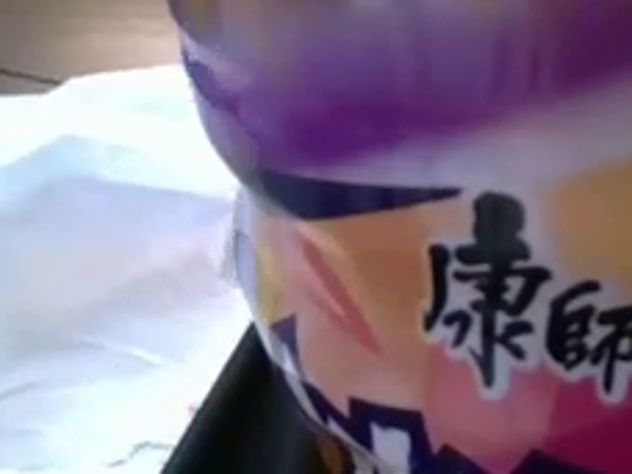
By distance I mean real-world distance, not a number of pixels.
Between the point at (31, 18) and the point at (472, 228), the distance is 79 cm.
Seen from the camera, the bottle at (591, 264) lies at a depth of 6 cm.
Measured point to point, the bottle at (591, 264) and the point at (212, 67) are 3 cm apart.
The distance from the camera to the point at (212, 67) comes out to 7 cm.
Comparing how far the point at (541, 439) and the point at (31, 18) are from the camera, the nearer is the point at (541, 439).
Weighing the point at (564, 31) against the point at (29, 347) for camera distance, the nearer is the point at (564, 31).
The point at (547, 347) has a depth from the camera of 6 cm.
